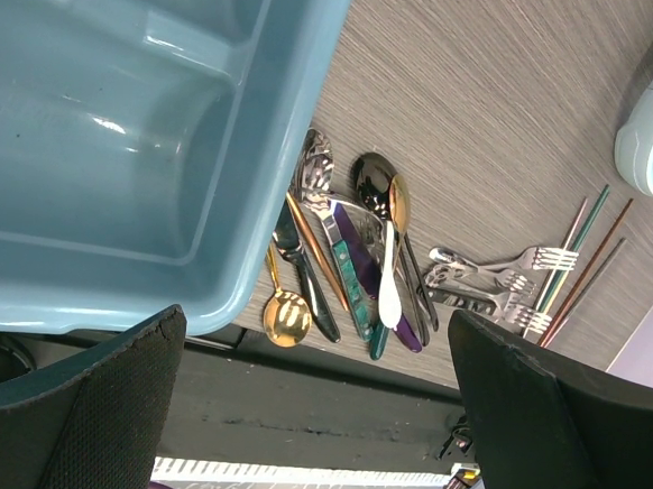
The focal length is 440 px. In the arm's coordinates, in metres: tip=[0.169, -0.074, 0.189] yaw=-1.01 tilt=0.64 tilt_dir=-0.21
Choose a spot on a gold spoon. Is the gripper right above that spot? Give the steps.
Gold spoon: at (286, 317)
Where the gripper would land: (242, 236)
Gap right in the picture ~ 0.055 m
Gap up in the picture ~ -0.106 m
Picture right, in the arm's axes = (cos(yaw), sin(yaw)) = (cos(-1.01), sin(-1.01)) = (0.532, -0.847)
Picture up, in the arm's axes = (-sin(yaw), cos(yaw)) = (0.847, 0.532)
Move = gap right * picture right + gap up * picture up = 0.055 * (0.532, -0.847) + (-0.106) * (0.847, 0.532) = (-0.061, -0.103) m
Goal = tip + move = (0.169, -0.074) + (-0.061, -0.103) = (0.108, -0.177) m
Distance to move = sqrt((-0.061)**2 + (-0.103)**2) = 0.120 m
Lined up (within 0.02 m)? 0.120 >= 0.02, so no
